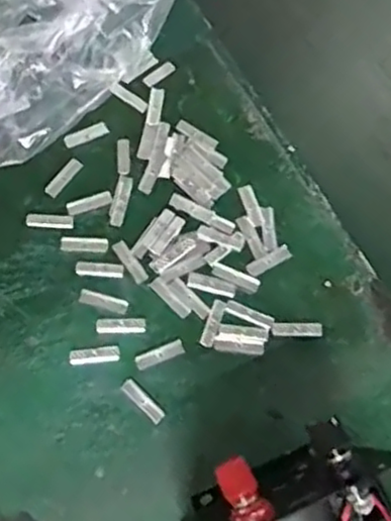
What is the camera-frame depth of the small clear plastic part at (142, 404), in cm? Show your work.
Edge pixels: (124, 381), (162, 420)
Physical size parallel to the image plane ≈ 3.3 cm
Size in pixels = √((162 - 124)² + (420 - 381)²) = 54 px
Focal length ≈ 670 px
Distance from the camera = focal length × physical size / size in pixels = 670 × 3.3 / 54 = 40.9 cm
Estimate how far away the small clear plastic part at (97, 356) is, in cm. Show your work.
Edge pixels: (68, 359), (120, 353)
Physical size parallel to the image plane ≈ 3.2 cm
Size in pixels = √((120 - 68)² + (359 - 353)²) = 52 px
Distance from the camera = focal length × physical size / size in pixels = 670 × 3.2 / 52 = 41.2 cm
